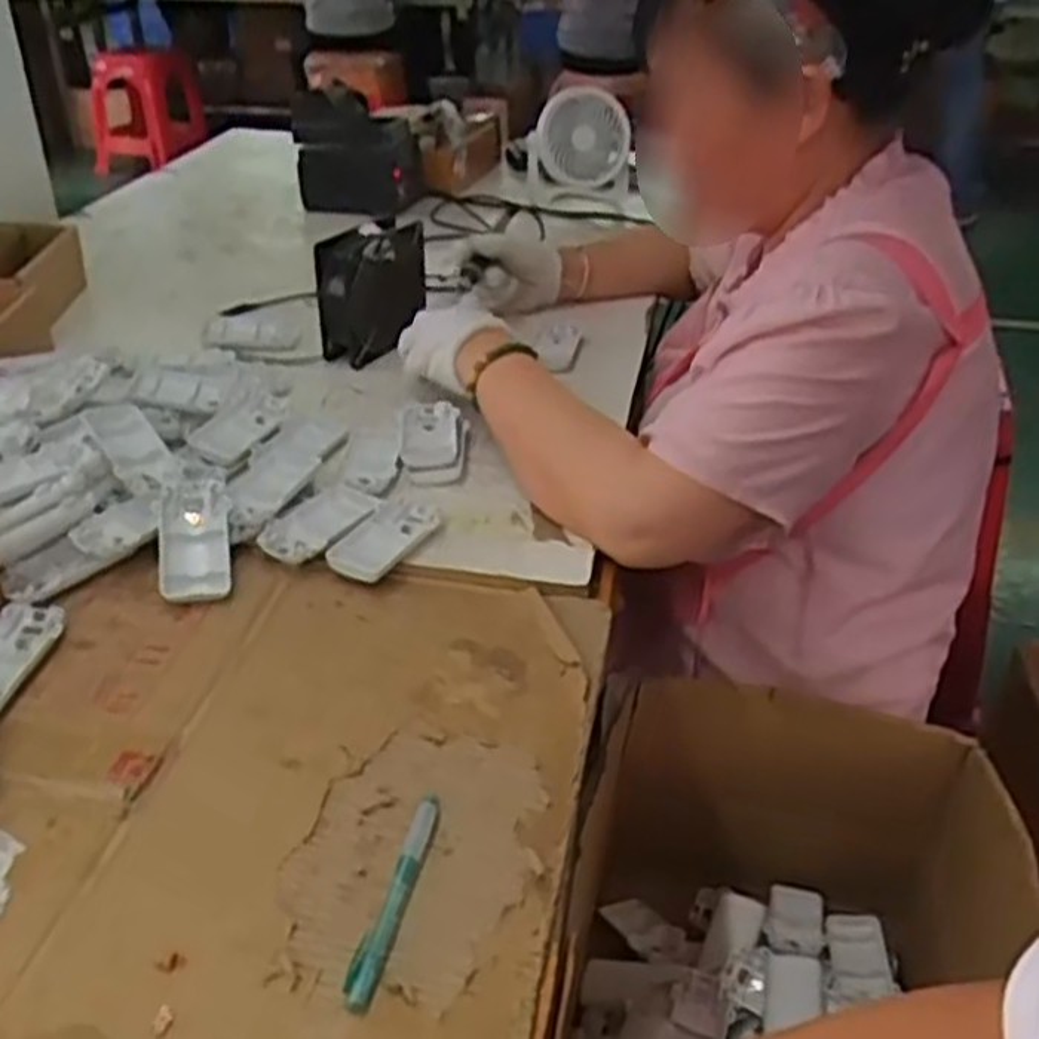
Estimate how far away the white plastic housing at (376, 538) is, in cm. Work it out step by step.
Edges: (339, 575), (426, 505)
Physical size parallel to the image plane ≈ 8.2 cm
Size in the image = sqrt((426 - 339)^2 + (575 - 505)^2) = 112 px
Focal length ≈ 1060 px
Depth = focal length * physical size / size in the image = 1060 * 8.2 / 112 = 77.6 cm
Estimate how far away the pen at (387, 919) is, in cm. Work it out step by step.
Edges: (429, 796), (350, 1011)
Physical size parallel to the image plane ≈ 11.5 cm
Size in the image = sqrt((429 - 350)^2 + (1011 - 796)^2) = 229 px
Depth = focal length * physical size / size in the image = 1060 * 11.5 / 229 = 53.2 cm
